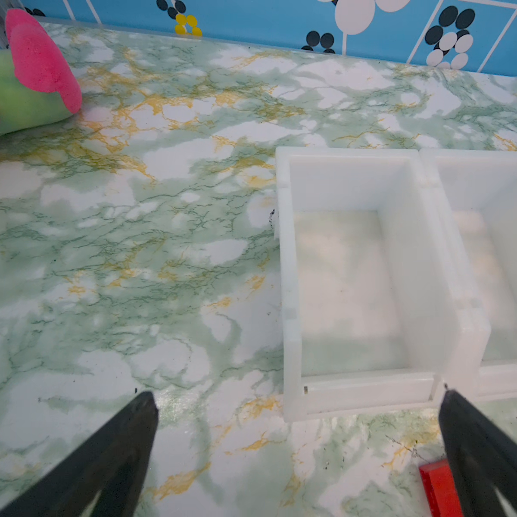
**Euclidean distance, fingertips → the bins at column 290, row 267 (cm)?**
10.1 centimeters

